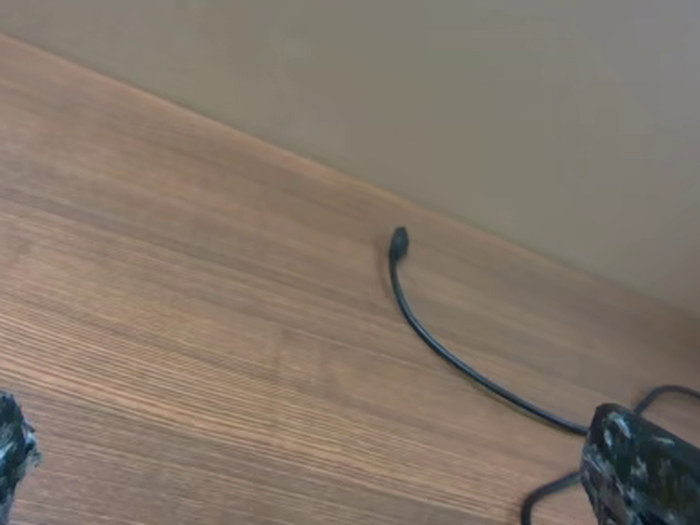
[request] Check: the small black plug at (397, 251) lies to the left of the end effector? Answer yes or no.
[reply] No.
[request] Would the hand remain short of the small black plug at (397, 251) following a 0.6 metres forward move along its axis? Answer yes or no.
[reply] No.
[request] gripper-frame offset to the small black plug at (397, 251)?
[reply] Right: 0.076 metres, down: 0.186 metres and forward: 0.391 metres.
